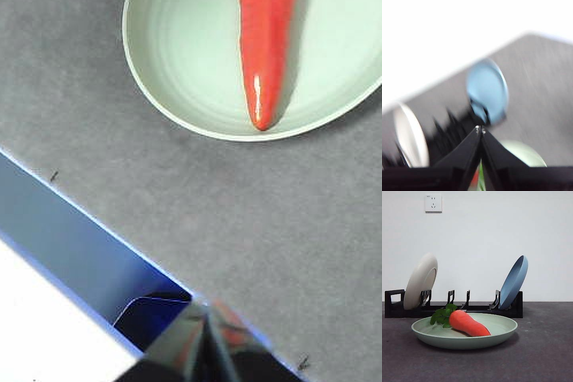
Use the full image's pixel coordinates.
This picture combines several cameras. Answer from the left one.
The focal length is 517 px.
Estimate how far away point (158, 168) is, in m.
0.358
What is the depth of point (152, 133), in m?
0.366
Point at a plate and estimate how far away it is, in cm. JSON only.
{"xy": [349, 29], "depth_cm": 33.7}
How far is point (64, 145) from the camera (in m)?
0.384
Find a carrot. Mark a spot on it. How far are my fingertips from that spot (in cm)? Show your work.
Where the fingertips would meet: at (206, 312), depth ≈ 13.4 cm
Carrot: at (267, 18), depth ≈ 32.9 cm
Forward = object depth − fingertip depth = 32.9 − 13.4 = 19.5 cm
Right of the fingertips ≈ 3.8 cm
Down from the fingertips ≈ -14.9 cm
Total distance = √(forward² + right² + down²) = √(19.5² + 3.8² + (-14.9)²) = 24.8 cm
